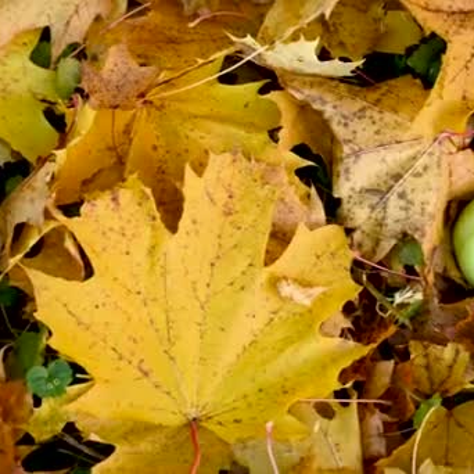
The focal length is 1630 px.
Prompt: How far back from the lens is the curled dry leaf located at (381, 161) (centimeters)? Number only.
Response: 93.8

